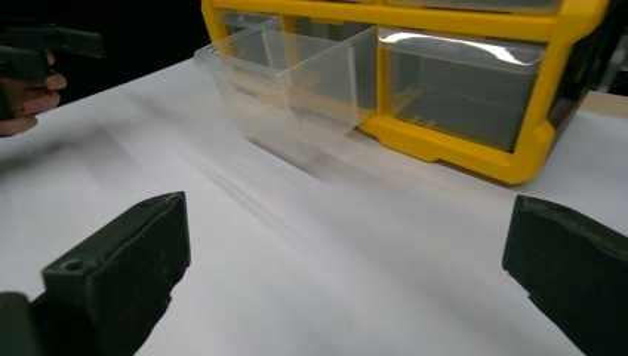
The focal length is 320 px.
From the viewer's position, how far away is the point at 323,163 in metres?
0.300

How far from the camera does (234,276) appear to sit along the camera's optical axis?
218mm

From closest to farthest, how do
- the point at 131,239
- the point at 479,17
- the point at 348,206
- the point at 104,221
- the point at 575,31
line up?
the point at 131,239
the point at 575,31
the point at 479,17
the point at 348,206
the point at 104,221

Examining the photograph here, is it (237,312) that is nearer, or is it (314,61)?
(237,312)

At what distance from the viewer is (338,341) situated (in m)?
0.175

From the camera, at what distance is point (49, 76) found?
348 mm

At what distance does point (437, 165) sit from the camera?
27.5cm

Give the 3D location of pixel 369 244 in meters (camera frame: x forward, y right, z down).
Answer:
(0.223, 0.039, 0.046)

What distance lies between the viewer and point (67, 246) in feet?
0.865

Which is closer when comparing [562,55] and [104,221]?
[562,55]

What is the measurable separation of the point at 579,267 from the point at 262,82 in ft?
0.659

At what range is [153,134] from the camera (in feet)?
1.293

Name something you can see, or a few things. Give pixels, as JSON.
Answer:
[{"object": "clear drawer", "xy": [296, 89]}]

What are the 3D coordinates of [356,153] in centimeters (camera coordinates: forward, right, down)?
(30.5, 4.0, -2.3)

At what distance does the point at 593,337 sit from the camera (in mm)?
64

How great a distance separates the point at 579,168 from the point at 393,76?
16.3cm

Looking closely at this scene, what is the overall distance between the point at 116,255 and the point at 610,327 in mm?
95

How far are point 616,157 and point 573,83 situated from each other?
2.76 inches
